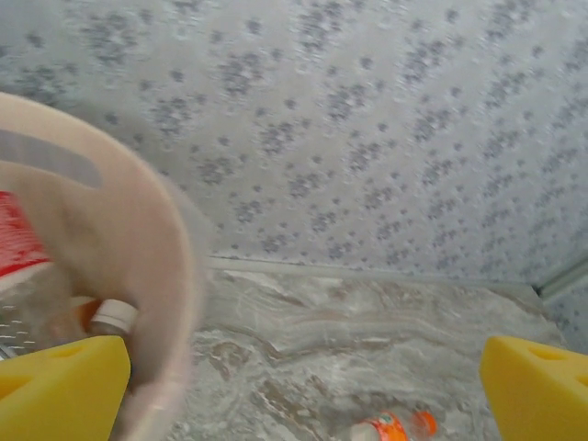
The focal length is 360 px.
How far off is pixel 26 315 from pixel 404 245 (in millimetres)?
546

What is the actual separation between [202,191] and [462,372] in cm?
49.3

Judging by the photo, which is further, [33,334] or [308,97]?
[308,97]

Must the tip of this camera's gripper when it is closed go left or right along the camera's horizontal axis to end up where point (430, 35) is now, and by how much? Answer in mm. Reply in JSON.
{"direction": "right", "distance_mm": 127}

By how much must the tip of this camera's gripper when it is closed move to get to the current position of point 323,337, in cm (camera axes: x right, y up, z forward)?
(3.6, -13.7, 43.7)

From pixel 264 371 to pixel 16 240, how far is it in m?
0.350

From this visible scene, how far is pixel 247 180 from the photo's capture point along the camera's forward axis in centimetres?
46.0

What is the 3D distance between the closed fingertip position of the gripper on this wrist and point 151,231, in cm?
17.1

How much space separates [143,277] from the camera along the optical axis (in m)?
0.275

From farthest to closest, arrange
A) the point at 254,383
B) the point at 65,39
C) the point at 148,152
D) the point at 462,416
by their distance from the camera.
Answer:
the point at 462,416 > the point at 254,383 > the point at 148,152 > the point at 65,39

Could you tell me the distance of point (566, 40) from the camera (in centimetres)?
37.2

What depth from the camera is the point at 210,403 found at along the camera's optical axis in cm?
42.2

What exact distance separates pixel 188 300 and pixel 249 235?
0.371m

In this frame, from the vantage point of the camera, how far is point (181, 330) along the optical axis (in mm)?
164

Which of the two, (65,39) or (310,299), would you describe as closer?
(65,39)

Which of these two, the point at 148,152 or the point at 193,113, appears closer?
the point at 193,113

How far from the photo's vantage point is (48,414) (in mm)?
67

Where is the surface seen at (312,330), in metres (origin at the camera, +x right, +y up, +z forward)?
(0.021, -0.161, 0.532)

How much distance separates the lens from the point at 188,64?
33.8 cm

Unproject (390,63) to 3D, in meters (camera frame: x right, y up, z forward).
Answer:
(0.094, 0.160, 0.365)

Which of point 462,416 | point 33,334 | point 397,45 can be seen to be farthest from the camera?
point 462,416

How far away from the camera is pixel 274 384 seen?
1.514 ft

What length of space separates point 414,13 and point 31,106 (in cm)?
31.8

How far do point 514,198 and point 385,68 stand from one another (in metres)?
0.346

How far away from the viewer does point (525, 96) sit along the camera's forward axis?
1.371 ft

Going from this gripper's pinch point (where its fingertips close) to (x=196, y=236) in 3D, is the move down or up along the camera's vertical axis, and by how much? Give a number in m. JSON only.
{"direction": "up", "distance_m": 0.026}

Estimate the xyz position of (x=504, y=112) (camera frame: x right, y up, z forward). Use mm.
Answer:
(250, 131, 433)
